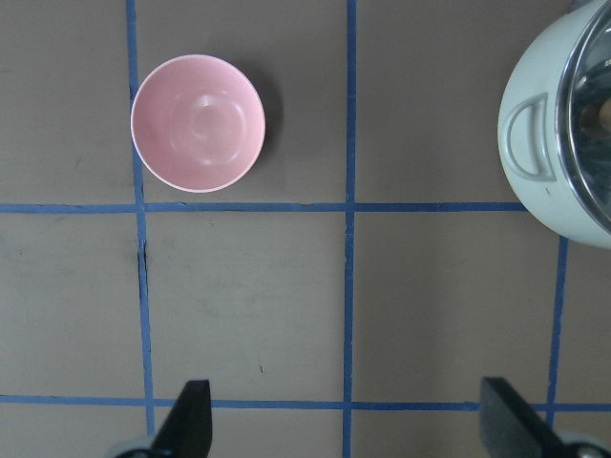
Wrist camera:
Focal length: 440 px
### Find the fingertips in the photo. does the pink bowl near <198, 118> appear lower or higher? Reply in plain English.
In the photo, the pink bowl near <198, 118> appears higher than the fingertips.

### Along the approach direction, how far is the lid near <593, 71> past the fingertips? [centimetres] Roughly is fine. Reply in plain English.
The fingertips would draw even with the lid near <593, 71> after a forward move of 28 cm.

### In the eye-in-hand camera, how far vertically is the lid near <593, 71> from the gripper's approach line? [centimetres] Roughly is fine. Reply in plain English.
The vertical component of the lid near <593, 71>'s offset from the gripper axis, in the wrist image, is 18 cm up.

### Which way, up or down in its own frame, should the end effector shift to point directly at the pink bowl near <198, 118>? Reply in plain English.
In gripper coordinates, pointing straight at the pink bowl near <198, 118> requires the gripper to move up.

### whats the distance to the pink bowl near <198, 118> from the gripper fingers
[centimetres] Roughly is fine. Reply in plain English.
Distance from the claw tips to the pink bowl near <198, 118> is estimated at 39 cm.

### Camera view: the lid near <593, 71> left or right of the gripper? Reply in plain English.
With respect to the fingers, the lid near <593, 71> is located on the right.

